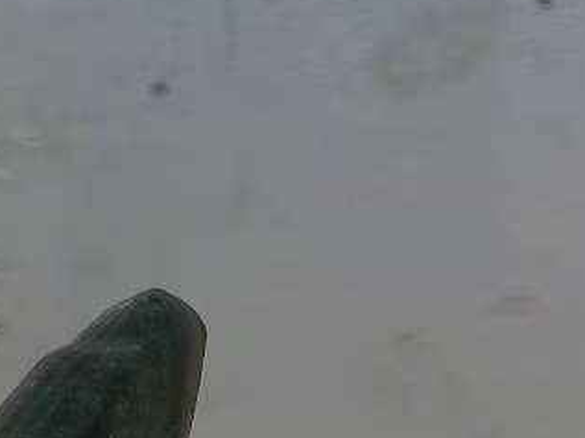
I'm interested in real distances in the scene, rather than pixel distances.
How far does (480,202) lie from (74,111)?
0.833 ft

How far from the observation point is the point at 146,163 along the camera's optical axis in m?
0.481

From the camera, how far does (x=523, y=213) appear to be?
0.421 m

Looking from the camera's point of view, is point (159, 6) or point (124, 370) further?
point (159, 6)

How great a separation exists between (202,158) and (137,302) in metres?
0.377

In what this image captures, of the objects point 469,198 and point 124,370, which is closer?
point 124,370

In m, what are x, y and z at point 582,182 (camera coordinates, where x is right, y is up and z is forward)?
(0.161, 0.021, 0.406)

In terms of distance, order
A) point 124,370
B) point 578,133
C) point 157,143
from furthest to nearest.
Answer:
1. point 157,143
2. point 578,133
3. point 124,370

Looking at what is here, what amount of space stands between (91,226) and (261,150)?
5.18 inches

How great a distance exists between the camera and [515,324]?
1.451ft

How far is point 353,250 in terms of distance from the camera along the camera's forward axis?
45.8cm

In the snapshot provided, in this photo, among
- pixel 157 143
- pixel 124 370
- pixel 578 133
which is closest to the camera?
pixel 124 370

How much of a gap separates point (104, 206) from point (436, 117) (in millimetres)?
222

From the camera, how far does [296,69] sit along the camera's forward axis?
1.427ft

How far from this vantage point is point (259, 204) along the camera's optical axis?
1.532ft

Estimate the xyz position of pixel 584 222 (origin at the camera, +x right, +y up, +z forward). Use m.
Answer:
(0.165, -0.002, 0.412)

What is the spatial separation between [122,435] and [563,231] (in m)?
0.382

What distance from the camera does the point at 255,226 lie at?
0.472m

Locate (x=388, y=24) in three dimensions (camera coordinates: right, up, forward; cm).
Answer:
(5.2, 10.4, 41.2)

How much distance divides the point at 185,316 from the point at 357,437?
42.7 centimetres

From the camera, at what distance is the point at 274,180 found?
46.0 cm

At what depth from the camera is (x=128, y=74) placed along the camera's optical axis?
0.466m
